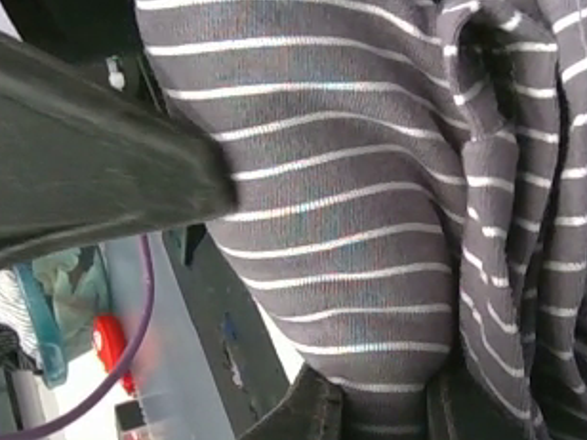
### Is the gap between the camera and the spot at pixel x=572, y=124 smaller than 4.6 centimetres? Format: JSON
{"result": false}

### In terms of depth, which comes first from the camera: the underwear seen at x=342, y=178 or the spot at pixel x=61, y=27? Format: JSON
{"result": "underwear seen at x=342, y=178"}

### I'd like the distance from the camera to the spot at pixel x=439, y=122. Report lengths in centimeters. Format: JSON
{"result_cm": 10.9}

